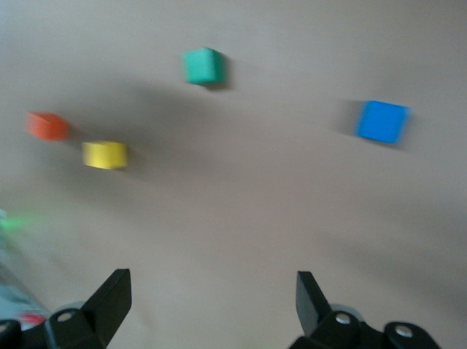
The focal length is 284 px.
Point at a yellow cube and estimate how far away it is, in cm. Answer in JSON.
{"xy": [106, 153], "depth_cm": 58.2}
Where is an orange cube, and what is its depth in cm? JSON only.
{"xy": [48, 126], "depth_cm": 63.4}
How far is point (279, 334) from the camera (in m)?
0.565
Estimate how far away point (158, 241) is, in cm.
63.8
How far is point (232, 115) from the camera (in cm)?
50.6
